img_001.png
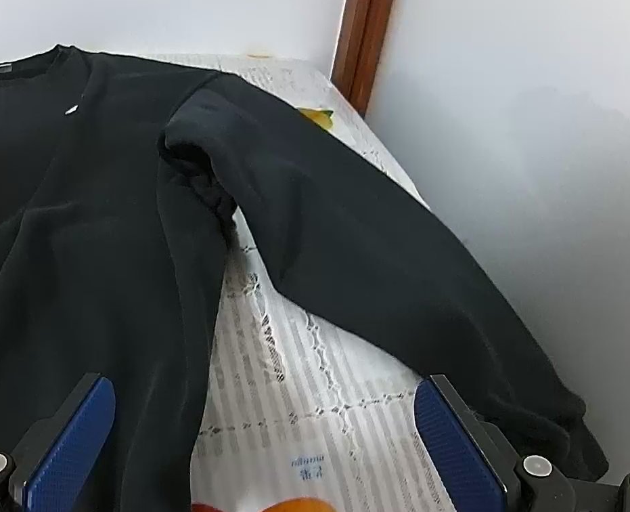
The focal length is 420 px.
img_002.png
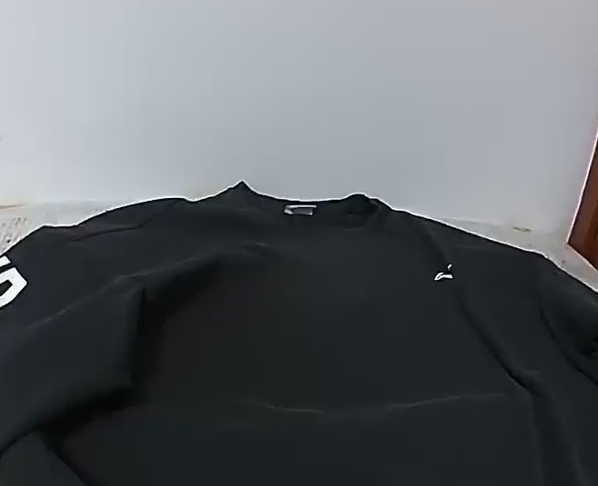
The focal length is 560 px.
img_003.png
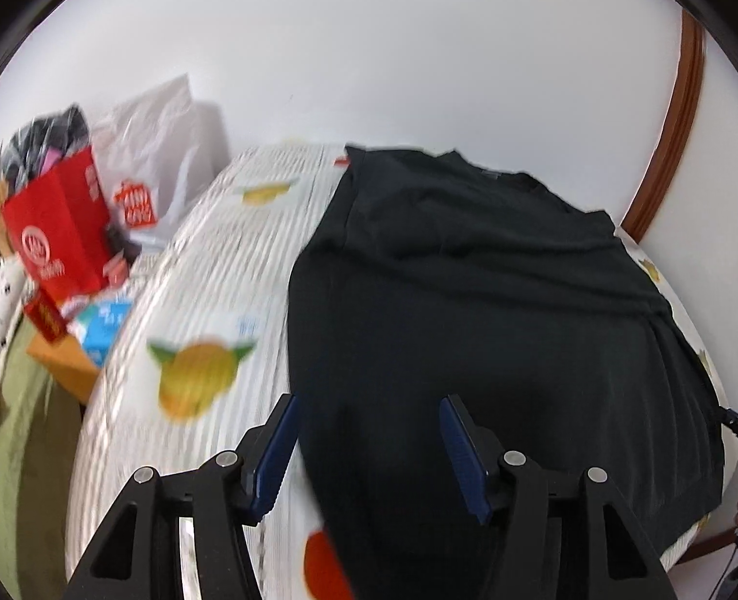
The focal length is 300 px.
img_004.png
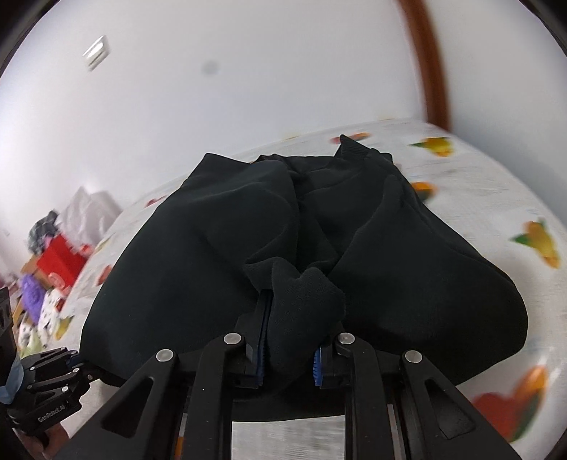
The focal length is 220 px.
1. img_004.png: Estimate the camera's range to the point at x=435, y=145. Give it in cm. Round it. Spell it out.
Thirty centimetres
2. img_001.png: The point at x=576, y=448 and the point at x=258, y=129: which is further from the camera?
The point at x=258, y=129
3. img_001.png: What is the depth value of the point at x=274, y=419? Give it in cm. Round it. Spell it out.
Twenty centimetres
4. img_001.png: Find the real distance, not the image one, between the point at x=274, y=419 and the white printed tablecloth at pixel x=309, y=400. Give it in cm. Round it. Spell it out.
Two centimetres
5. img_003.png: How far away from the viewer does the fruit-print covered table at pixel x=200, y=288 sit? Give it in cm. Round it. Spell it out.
Twenty-three centimetres
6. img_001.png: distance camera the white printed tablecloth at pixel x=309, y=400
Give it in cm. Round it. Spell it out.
Twenty-one centimetres
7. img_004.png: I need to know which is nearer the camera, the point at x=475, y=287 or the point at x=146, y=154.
The point at x=475, y=287
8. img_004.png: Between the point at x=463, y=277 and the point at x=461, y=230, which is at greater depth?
The point at x=461, y=230
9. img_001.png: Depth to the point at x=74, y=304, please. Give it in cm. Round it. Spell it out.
Nineteen centimetres
